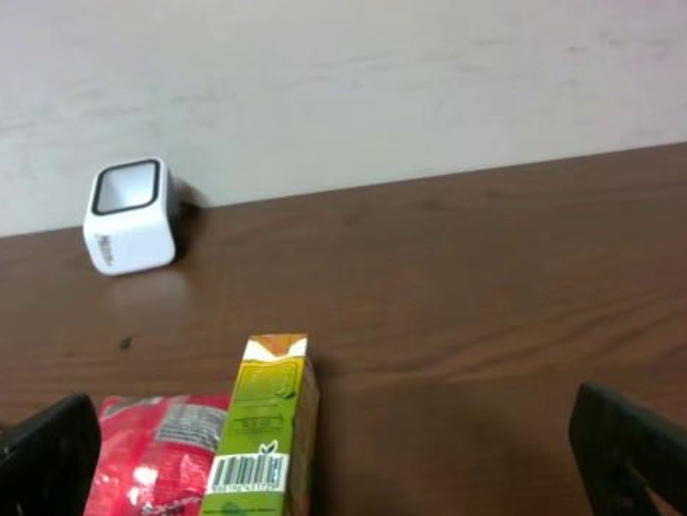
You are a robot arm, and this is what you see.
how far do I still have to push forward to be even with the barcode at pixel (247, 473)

around 0.083 metres

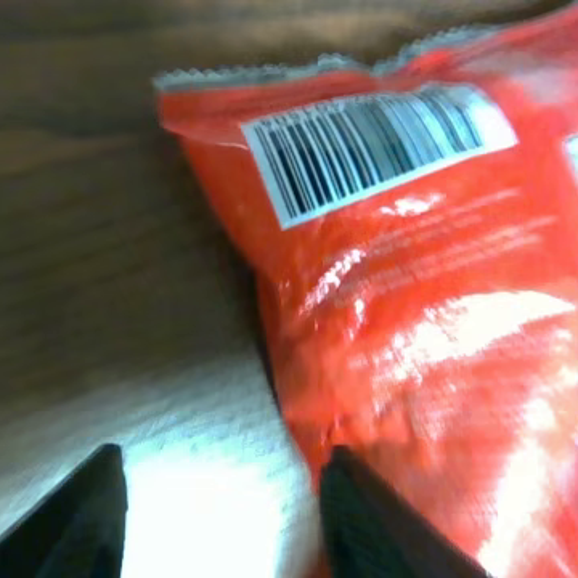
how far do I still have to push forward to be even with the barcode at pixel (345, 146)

around 0.016 metres

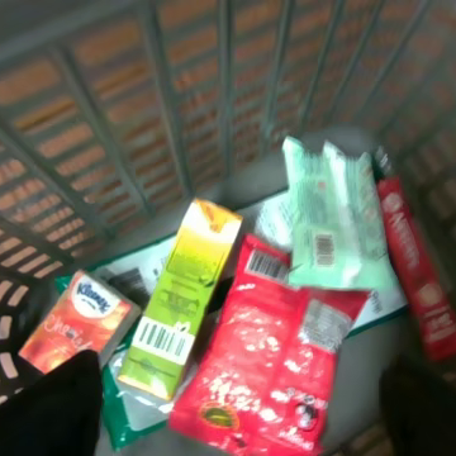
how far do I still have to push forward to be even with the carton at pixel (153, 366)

around 0.128 metres

